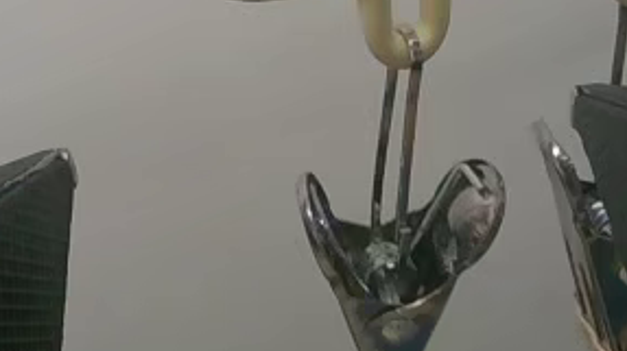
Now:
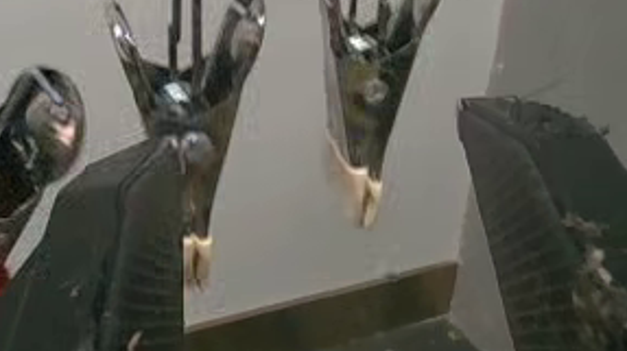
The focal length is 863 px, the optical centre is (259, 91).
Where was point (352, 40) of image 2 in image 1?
moved
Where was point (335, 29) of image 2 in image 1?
moved
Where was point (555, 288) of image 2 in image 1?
on the gripper
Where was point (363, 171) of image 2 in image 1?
moved
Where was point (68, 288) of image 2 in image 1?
on the gripper
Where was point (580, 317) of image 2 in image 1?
on the gripper
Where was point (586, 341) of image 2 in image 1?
on the gripper
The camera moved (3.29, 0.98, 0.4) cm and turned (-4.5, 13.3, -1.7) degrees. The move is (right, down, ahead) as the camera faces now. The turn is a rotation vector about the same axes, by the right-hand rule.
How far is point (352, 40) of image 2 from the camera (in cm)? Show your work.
In image 1: it moved, so can't triangulate
Estimated depth ≈ 17.3 cm
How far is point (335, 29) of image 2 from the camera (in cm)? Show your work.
In image 1: it moved, so can't triangulate
Estimated depth ≈ 17.6 cm
